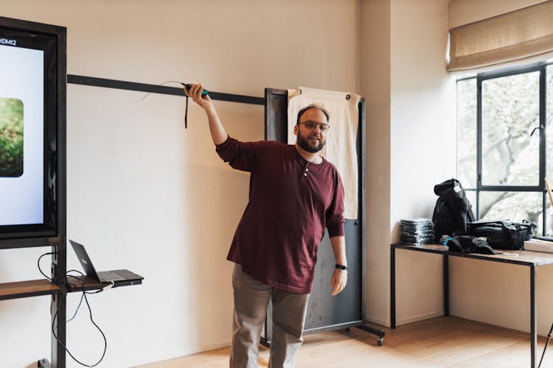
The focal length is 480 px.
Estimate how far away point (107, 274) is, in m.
2.211
